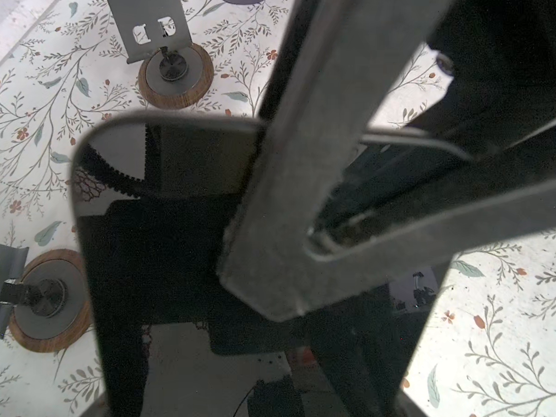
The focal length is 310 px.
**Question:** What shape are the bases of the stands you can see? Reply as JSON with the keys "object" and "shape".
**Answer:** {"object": "stand bases", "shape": "round"}

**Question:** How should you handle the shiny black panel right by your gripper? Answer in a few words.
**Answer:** Gently, by its edges, without scratching it.

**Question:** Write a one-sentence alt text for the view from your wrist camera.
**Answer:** A grey gripper is in front of a glossy black panel, with two round-based stands nearby on a white cloth patterned with leaves and flowers.

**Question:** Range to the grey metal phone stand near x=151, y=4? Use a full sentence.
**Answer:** Along the camera's viewing axis, the grey metal phone stand near x=151, y=4 is 30.0 cm out.

